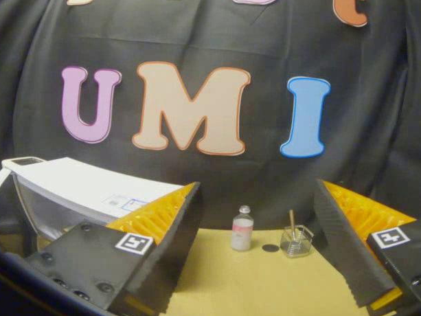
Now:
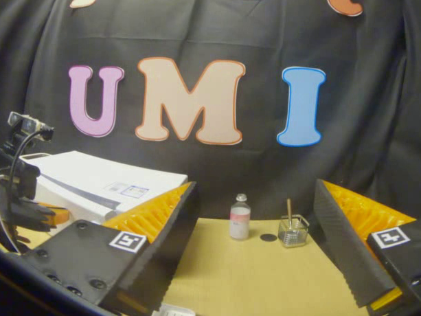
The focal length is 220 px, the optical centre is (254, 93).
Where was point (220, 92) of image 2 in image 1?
[223, 101]
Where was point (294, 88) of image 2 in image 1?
[298, 99]
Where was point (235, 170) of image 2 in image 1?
[236, 181]
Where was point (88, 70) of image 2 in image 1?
[83, 72]
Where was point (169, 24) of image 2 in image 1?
[172, 27]
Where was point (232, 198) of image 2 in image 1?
[235, 210]
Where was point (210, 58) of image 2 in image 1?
[214, 65]
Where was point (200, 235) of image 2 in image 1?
[201, 246]
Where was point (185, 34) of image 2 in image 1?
[188, 39]
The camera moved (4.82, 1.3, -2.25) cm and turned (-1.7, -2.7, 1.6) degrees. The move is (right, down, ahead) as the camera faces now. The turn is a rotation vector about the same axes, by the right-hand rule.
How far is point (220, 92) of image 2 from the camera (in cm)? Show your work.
In image 1: (223, 101)
Lens distortion: small
With the camera's turn undone = (223, 101) rotated by (1.7, 2.7, -1.6) degrees = (234, 95)
Shift in x = 234 - 220 = 14 px
Pixels from centre = 234 - 254 = -20 px
Depth = (focal length * move right - pixels from centre * move ahead) / shift = (220 * 4.82 - (-20) * (-2.25)) / 14 = (1060.4 - 45) / 14 = 1015.4 / 14 = 72.5 cm
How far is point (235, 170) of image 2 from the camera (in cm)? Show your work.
In image 1: (236, 181)
Lens distortion: too large to triangulate
Depth ≈ 70.8 cm
